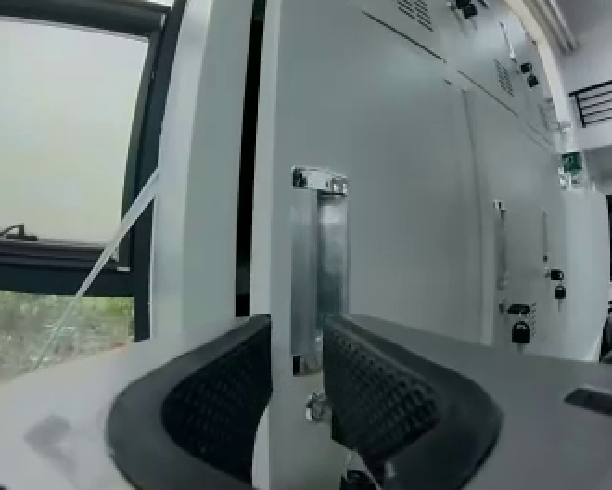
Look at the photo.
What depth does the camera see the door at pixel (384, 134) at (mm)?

191mm

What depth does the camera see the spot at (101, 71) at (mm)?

675mm

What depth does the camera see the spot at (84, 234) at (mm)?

738mm

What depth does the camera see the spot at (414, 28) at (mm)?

252mm

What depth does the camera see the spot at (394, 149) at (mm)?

196mm

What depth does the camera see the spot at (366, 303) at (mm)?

174mm

